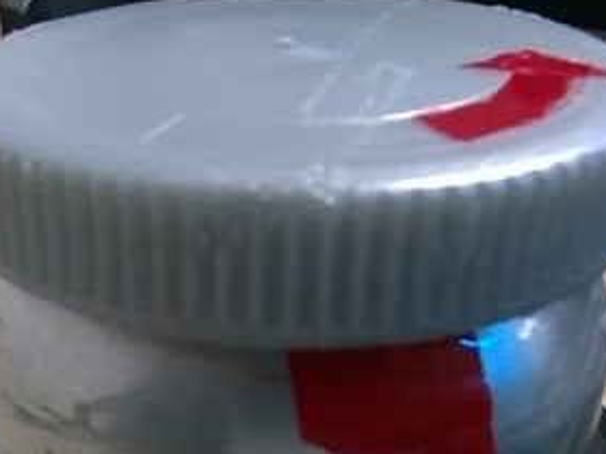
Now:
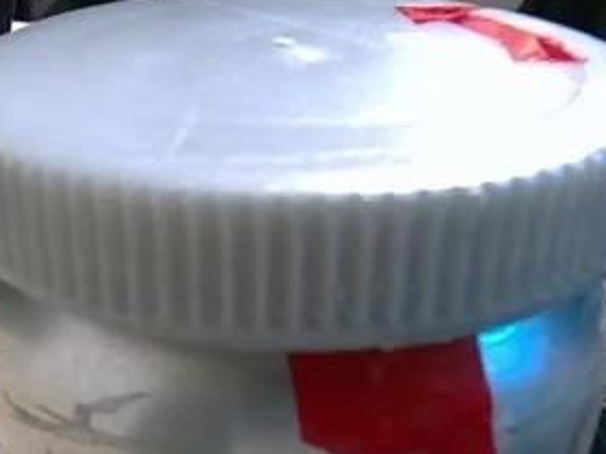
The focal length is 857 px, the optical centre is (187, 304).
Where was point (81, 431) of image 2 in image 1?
moved
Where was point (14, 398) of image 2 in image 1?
on the gripper
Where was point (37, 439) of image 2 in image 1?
on the gripper
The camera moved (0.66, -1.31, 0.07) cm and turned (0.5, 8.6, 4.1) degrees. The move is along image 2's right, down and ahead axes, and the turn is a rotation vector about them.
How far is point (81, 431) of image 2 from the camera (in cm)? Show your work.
Same point in image 1: it moved, so can't triangulate
Estimated depth ~ 6.7 cm
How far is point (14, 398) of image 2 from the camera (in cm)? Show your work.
Same point in image 1: it moves with the camera, so can't triangulate
Estimated depth ~ 7.0 cm
